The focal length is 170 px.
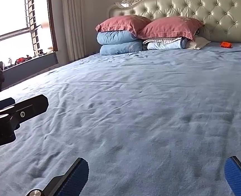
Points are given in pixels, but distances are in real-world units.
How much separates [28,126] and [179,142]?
0.496m

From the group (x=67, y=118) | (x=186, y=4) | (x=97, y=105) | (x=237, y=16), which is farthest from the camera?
(x=186, y=4)

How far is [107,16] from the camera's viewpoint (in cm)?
253.7

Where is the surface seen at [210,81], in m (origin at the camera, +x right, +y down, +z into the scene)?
(0.338, -0.069, 0.588)

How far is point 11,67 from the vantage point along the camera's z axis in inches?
76.22

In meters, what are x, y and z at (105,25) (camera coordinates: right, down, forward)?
(-0.219, -0.896, 2.013)

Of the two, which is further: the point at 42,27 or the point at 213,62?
the point at 42,27

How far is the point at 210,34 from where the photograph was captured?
1.672 m

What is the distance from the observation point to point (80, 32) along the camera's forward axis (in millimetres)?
2466

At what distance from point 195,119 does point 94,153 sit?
0.805 feet

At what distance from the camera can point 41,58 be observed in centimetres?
225.4

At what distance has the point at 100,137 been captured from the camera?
381 millimetres

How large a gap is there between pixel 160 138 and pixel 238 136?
0.165 meters

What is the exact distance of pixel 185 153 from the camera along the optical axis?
276mm

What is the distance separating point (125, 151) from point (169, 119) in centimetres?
15.0

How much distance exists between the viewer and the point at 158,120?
40.5 cm

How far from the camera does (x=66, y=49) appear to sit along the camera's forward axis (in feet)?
8.060

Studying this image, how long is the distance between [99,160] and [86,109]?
11.04 inches

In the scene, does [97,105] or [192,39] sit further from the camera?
[192,39]

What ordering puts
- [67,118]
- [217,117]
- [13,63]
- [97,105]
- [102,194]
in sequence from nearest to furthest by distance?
[102,194] < [217,117] < [67,118] < [97,105] < [13,63]

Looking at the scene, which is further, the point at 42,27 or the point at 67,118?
the point at 42,27

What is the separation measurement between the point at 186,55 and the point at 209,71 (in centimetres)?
53.6

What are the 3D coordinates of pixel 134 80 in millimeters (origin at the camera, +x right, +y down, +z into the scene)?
(63, -79, 772)
